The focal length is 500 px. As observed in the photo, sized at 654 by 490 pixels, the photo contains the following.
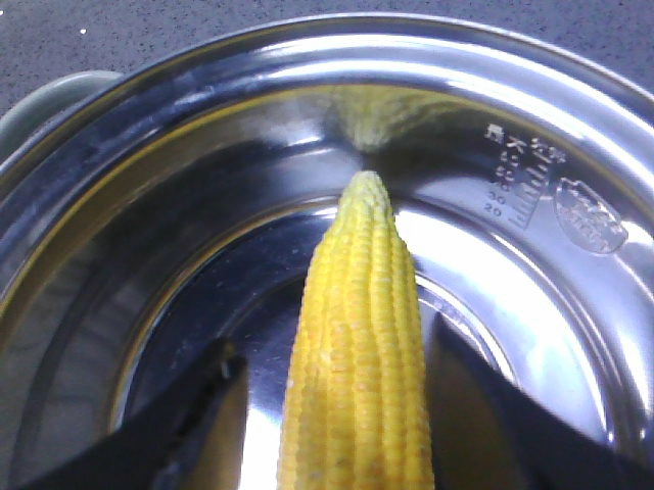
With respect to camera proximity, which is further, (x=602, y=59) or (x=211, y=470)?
(x=602, y=59)

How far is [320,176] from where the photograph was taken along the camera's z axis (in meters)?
0.217

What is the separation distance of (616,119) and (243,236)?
0.147 m

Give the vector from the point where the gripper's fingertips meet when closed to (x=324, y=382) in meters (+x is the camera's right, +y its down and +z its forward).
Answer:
(-0.003, 0.015, 0.041)

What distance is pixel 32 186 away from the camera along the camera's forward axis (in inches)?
6.30

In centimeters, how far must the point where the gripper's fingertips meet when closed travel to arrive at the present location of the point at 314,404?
4.5

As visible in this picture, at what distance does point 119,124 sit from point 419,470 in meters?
0.144

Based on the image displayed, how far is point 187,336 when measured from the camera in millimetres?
215

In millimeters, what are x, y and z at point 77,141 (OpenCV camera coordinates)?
(-80, -30, 165)

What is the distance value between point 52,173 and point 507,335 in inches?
6.94

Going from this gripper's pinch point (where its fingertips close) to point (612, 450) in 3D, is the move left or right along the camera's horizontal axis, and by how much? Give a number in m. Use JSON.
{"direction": "right", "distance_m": 0.036}

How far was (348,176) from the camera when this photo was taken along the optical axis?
21.6cm

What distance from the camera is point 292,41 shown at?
17.6 cm

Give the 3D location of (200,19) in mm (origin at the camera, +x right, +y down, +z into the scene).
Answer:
(-95, -164, 390)

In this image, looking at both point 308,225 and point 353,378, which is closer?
point 353,378

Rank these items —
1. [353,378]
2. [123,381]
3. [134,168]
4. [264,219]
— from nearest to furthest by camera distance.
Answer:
[353,378]
[134,168]
[123,381]
[264,219]

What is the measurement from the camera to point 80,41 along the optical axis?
39.5 cm

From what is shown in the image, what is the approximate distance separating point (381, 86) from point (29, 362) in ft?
0.494

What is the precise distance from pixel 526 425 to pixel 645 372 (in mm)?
116

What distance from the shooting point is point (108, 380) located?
0.197 m

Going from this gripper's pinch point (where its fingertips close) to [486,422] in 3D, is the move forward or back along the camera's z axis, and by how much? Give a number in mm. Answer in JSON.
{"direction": "back", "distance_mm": 30}

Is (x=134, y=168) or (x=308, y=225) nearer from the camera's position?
(x=134, y=168)

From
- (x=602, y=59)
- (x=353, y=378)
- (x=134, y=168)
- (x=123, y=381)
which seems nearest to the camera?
(x=353, y=378)

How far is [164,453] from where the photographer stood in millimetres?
76

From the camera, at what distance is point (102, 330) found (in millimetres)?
191

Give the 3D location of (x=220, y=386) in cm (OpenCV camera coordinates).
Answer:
(-2.2, 3.2, 10.5)

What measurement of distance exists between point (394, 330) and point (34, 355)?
0.119m
